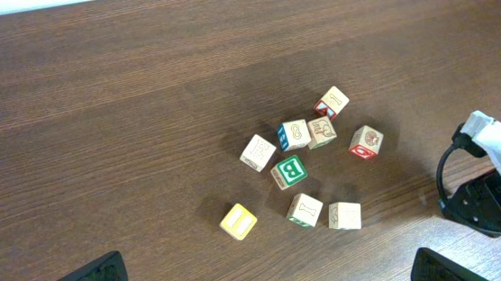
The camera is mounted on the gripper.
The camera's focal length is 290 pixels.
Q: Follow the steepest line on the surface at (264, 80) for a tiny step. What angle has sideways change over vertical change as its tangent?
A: 90 deg
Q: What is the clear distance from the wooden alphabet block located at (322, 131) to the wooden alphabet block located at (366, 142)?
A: 33 millimetres
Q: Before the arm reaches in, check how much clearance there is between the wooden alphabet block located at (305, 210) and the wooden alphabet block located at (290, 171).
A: 12 millimetres
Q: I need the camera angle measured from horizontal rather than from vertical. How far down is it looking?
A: 69 deg
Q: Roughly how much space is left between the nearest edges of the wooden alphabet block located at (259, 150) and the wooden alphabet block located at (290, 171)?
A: 11 millimetres
